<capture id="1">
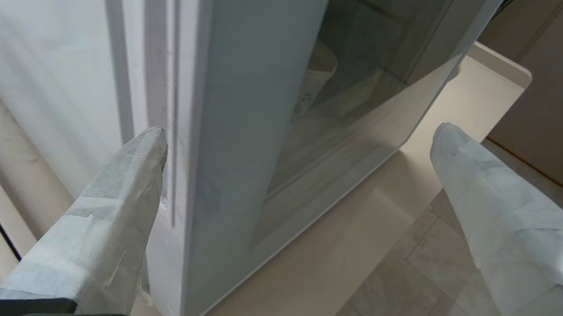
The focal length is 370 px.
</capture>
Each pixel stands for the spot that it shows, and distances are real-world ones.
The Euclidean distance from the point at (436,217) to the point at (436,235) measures 105 mm.
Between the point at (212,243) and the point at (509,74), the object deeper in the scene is the point at (509,74).
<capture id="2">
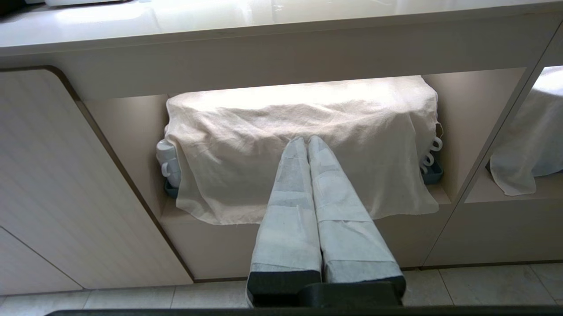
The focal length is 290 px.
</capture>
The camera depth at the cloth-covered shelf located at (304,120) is 769 mm.
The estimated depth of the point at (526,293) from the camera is 975 mm.
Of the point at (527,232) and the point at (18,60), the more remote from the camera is the point at (527,232).
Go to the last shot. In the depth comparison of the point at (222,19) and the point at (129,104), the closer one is the point at (222,19).
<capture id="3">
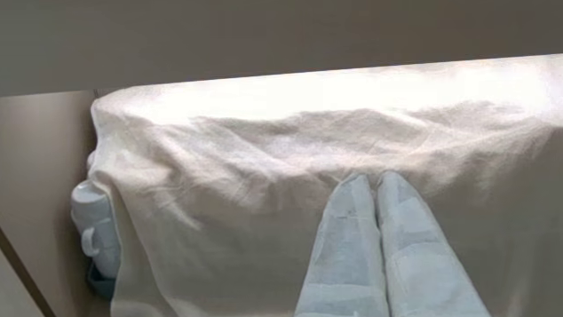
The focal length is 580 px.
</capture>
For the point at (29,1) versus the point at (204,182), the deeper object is the point at (204,182).
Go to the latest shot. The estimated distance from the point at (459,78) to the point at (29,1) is 557 mm.
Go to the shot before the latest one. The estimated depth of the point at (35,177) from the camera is 634 mm.
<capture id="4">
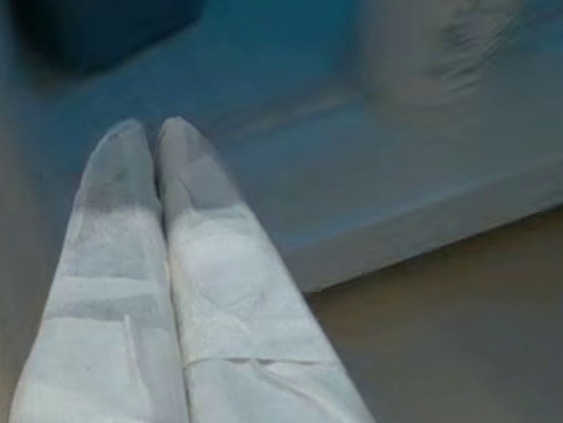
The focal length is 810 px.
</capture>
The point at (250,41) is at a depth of 403 mm.
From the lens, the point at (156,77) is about 390 mm away.
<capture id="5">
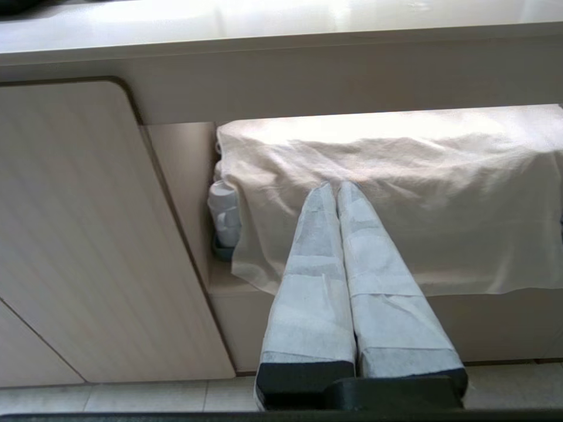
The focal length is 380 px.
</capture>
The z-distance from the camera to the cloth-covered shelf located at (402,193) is 733 mm.
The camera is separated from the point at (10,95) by 487 mm.
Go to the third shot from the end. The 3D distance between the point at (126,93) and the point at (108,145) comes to 83 mm.
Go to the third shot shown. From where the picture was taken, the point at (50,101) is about 793 mm away.
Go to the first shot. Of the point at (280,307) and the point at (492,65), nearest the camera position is the point at (280,307).
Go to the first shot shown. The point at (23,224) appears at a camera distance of 331 mm.
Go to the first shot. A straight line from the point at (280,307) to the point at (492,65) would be 681 mm long.
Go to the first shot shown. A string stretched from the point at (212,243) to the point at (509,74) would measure 754 mm.
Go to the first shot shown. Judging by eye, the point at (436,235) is 1628 mm from the camera.
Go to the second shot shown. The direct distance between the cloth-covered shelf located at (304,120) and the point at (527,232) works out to 788 mm.
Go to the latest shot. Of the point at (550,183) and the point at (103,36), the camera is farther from the point at (550,183).
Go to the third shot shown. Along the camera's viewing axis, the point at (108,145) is 838 mm out.
